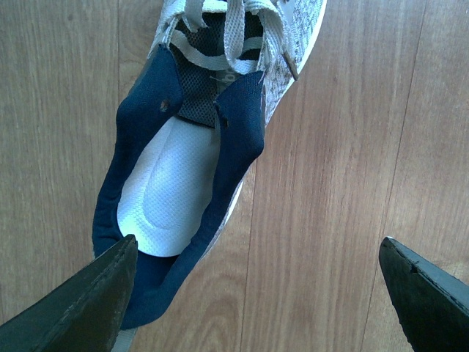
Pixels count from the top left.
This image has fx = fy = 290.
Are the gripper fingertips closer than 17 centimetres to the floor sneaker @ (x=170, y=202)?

yep

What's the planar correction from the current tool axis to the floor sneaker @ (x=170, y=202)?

4.6 centimetres to the left / 2.7 centimetres down

